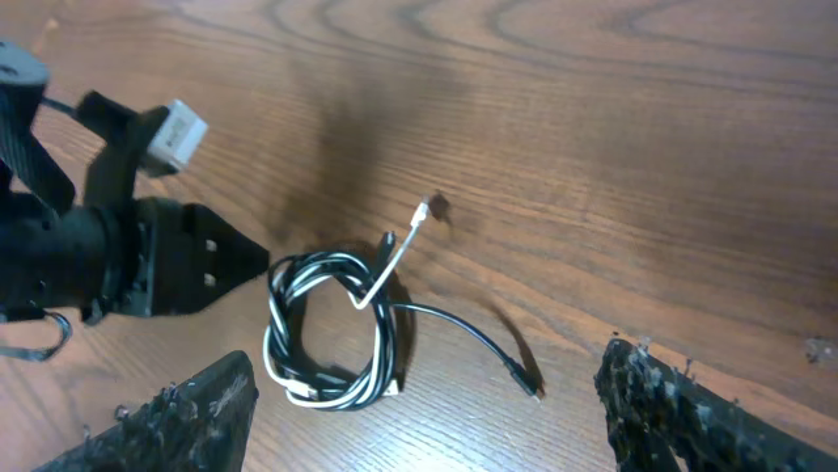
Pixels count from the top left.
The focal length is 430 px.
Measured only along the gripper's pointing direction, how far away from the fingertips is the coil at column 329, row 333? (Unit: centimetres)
About 20.3 cm
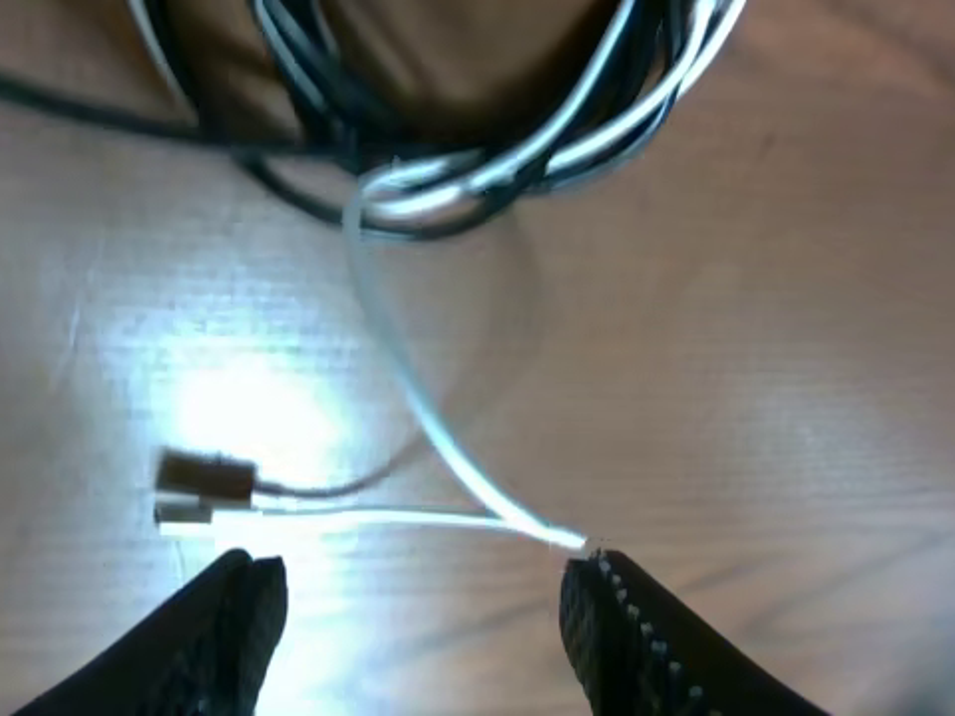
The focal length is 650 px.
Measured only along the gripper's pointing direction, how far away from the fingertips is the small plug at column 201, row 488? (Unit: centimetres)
About 7.0 cm
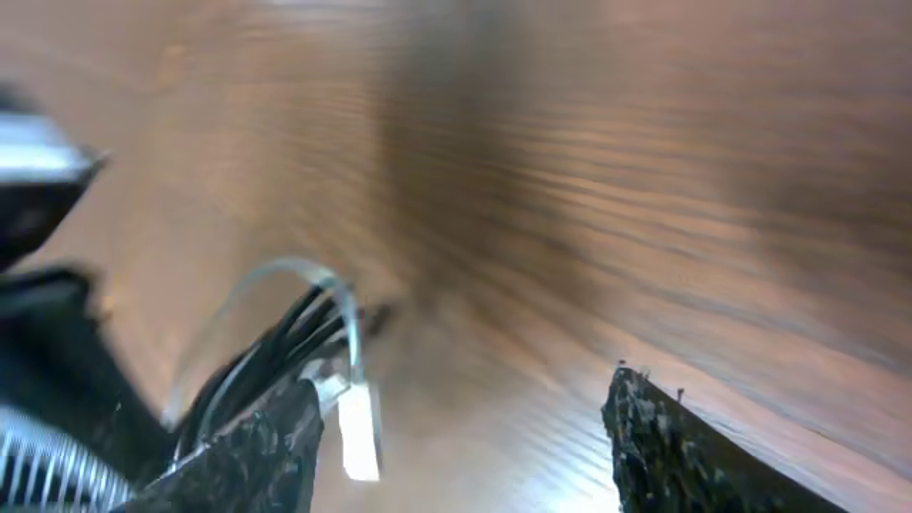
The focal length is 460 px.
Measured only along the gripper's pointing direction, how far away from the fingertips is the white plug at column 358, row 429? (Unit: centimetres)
About 13.8 cm
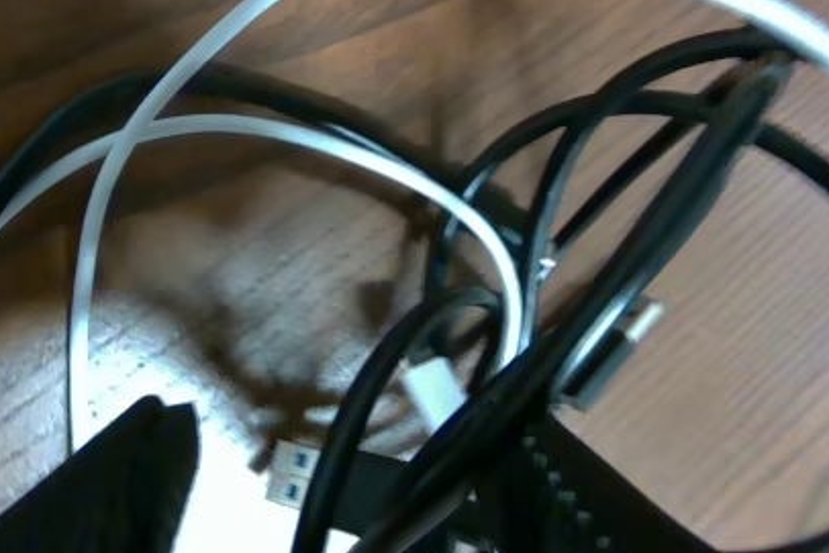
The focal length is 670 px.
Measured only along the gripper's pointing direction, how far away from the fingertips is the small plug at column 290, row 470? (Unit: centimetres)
About 2.8 cm
